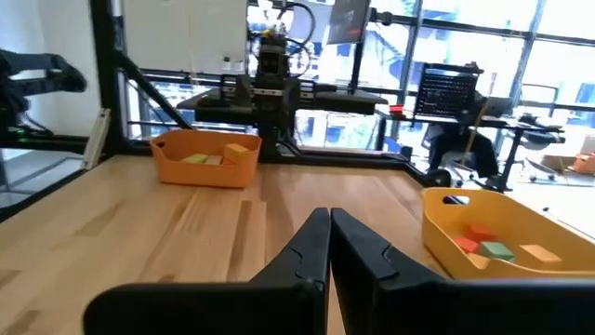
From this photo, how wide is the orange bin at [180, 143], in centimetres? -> around 19.1 centimeters
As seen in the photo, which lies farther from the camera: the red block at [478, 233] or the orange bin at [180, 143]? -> the orange bin
